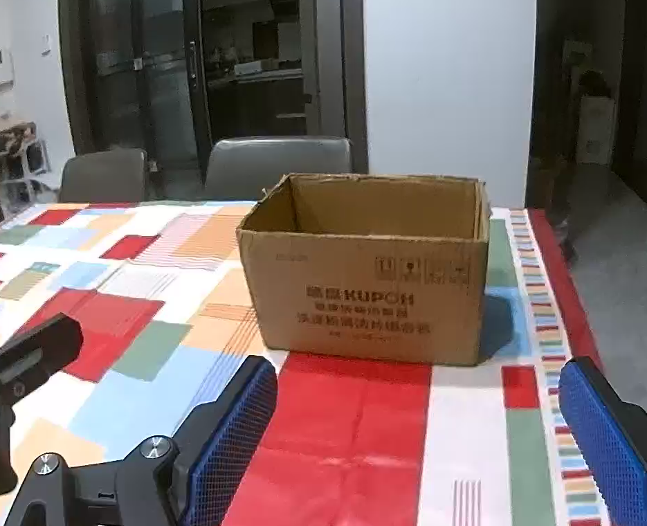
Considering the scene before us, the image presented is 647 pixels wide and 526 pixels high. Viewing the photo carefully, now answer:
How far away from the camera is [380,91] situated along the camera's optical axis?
4.648ft

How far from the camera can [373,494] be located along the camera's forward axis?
1.000ft

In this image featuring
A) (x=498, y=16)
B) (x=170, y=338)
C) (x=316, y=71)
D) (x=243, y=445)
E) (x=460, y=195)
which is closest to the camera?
(x=243, y=445)

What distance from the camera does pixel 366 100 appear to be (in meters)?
1.451

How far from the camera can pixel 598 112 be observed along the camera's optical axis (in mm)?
2831

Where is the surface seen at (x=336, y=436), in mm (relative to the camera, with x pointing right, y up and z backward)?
(6, -156, -364)

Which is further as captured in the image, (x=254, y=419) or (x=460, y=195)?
(x=460, y=195)

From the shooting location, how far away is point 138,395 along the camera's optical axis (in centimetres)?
42.9

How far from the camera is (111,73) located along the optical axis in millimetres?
1806

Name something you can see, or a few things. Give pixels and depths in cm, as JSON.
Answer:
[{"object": "open brown cardboard box", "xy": [367, 297], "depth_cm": 39.3}, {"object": "patchwork tablecloth", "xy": [343, 470], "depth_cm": 33.0}]

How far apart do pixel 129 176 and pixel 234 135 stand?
2.945m

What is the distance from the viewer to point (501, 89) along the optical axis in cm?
128.7

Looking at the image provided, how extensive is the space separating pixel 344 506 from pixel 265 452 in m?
0.090

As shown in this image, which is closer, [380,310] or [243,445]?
[243,445]

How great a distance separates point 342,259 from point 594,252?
6.633 feet

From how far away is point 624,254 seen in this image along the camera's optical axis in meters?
1.816

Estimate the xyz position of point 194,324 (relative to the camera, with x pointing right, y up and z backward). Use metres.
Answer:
(-0.170, -0.080, -0.534)

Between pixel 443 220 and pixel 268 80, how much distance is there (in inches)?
136.10
